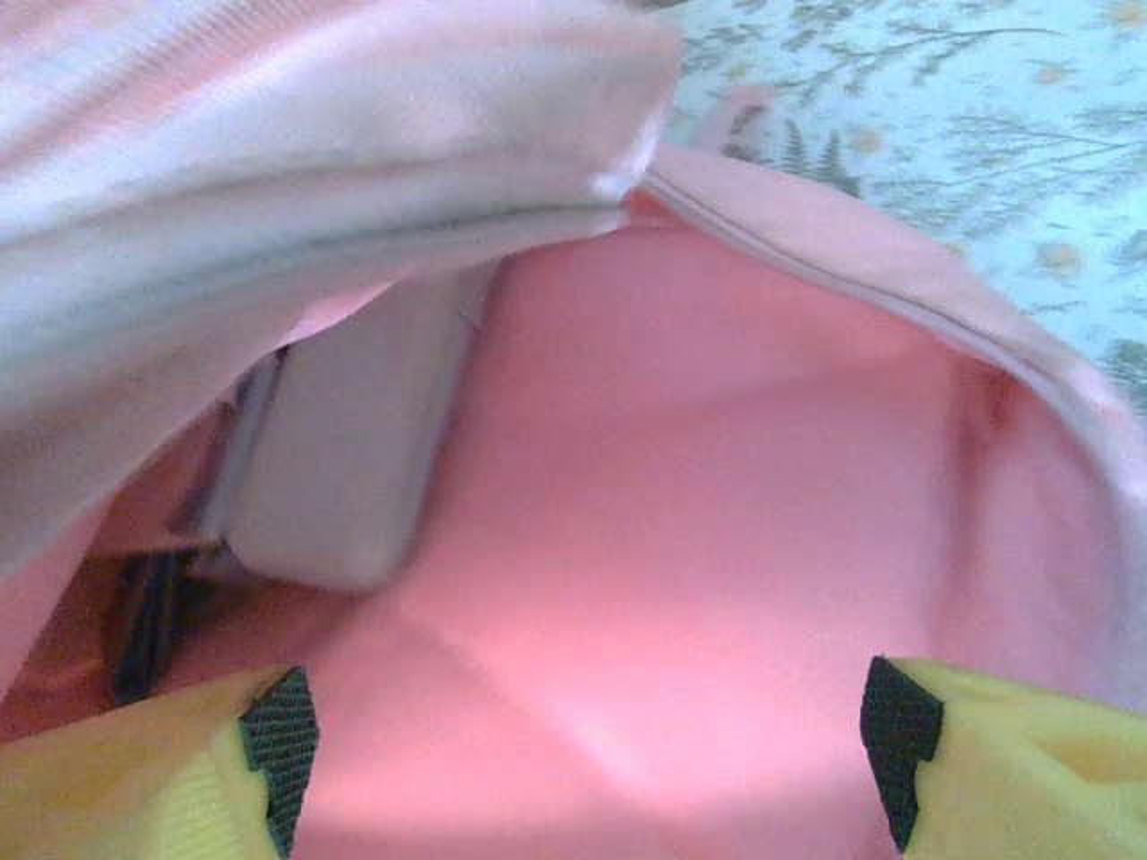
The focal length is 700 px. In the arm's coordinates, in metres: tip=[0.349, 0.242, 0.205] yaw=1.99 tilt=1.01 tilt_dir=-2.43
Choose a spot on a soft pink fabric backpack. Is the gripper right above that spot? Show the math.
Soft pink fabric backpack: at (671, 574)
Going straight down, the gripper lands at: (810, 763)
Offset right in the image ≈ -0.024 m
Offset up in the image ≈ 0.054 m
Image right, in the arm's axes = (cos(yaw), sin(yaw)) = (cos(1.99), sin(1.99)) = (-0.407, 0.913)
Image up, in the arm's axes = (-sin(yaw), cos(yaw)) = (-0.913, -0.407)
Move = offset right * image right + offset up * image up = -0.024 * (-0.407, 0.913) + 0.054 * (-0.913, -0.407) = (-0.040, -0.044) m
Goal = tip + move = (0.349, 0.242) + (-0.040, -0.044) = (0.309, 0.198) m
Length of the move = sqrt((-0.040)^2 + (-0.044)^2) = 0.059 m
Lined up (within 0.02 m)? 0.059 >= 0.02, so no
